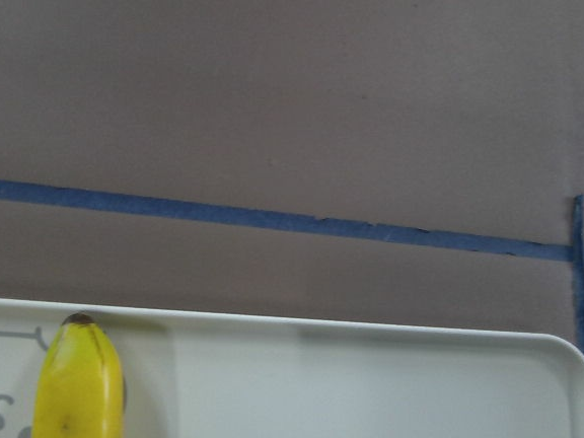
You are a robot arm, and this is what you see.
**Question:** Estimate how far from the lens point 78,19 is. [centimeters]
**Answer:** 25.7 cm

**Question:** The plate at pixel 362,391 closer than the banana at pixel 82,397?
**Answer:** Nope

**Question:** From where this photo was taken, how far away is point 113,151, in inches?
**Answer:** 9.7 in

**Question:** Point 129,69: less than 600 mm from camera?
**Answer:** Yep

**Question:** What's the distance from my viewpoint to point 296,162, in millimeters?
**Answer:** 266 mm

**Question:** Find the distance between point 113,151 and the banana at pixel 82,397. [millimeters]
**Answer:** 122 mm

